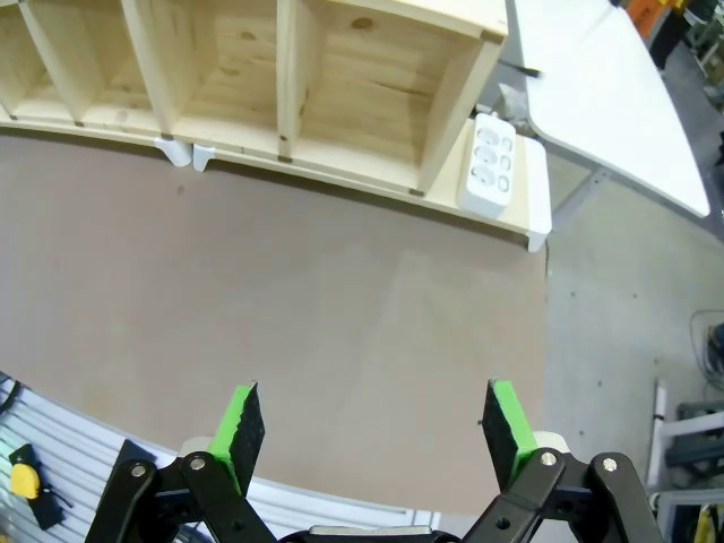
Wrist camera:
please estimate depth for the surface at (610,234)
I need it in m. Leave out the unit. 1.914
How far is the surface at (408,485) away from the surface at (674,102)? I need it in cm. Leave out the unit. 404.0
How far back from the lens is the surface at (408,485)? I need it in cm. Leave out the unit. 47.3
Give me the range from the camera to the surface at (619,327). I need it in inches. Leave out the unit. 67.5
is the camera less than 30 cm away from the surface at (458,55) no
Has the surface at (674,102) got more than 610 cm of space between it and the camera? no
